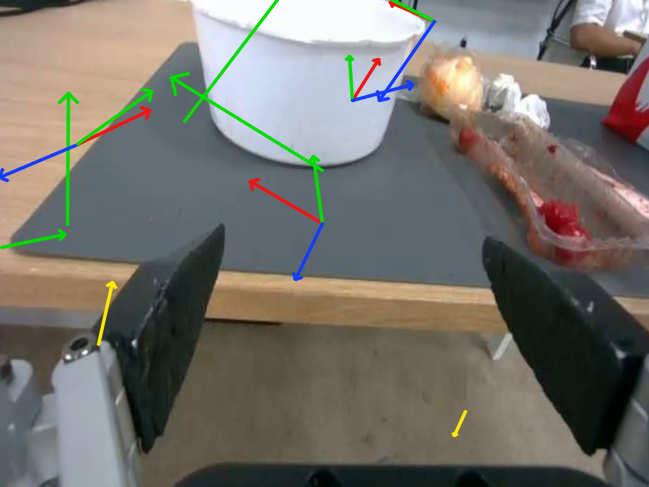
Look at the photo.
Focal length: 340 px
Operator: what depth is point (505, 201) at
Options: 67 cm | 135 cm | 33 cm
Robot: 33 cm
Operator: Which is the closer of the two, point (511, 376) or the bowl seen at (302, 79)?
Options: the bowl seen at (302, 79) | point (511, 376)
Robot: the bowl seen at (302, 79)
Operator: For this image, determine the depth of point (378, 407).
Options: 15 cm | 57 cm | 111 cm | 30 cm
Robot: 111 cm
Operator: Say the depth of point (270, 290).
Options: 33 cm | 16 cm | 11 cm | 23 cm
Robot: 23 cm
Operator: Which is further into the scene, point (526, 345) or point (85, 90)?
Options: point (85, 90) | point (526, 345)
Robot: point (85, 90)
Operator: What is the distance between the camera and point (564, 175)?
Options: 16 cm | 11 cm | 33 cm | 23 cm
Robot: 33 cm
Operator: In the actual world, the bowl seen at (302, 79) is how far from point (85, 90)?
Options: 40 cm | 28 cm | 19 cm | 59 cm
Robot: 28 cm
